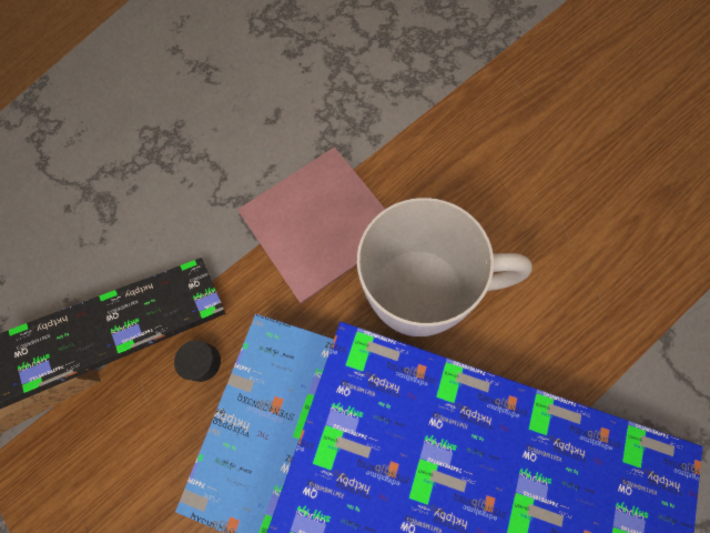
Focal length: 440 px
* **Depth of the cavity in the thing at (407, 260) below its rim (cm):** 6.7 cm
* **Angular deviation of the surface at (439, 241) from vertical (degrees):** 7 deg
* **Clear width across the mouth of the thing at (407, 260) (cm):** 6.9 cm
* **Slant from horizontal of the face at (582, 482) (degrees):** 8 deg
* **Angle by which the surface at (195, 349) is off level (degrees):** 0 deg
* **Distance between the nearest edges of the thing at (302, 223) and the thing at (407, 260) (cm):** 1.1 cm
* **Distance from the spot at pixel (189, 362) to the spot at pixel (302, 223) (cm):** 12.1 cm
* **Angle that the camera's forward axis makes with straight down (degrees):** 19 deg
